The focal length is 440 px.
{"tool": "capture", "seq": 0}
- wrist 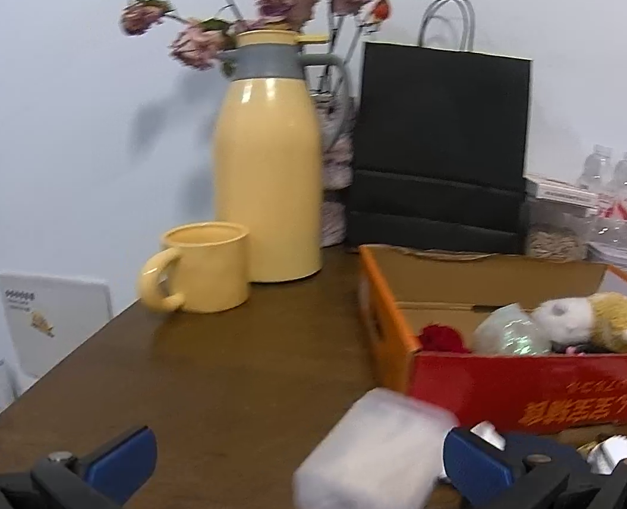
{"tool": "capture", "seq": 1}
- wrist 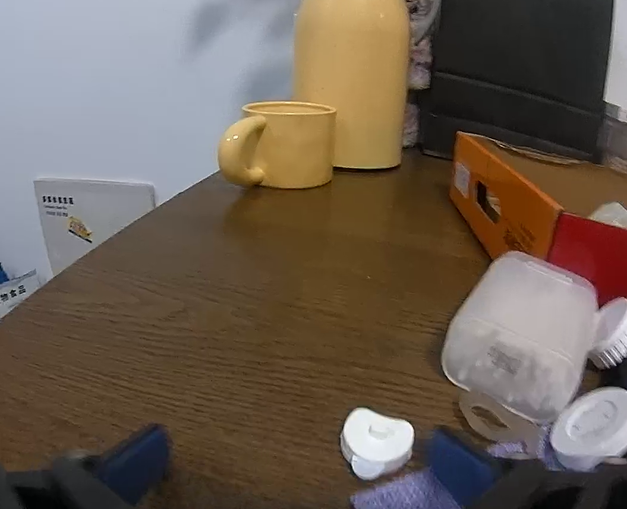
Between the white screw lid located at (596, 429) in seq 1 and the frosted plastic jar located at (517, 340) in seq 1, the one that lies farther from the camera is the frosted plastic jar.
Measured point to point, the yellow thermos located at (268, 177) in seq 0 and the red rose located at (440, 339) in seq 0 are 27.1 cm apart.
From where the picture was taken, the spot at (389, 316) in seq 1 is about 24.1 cm away.
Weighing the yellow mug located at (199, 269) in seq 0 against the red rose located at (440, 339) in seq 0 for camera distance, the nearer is the red rose.
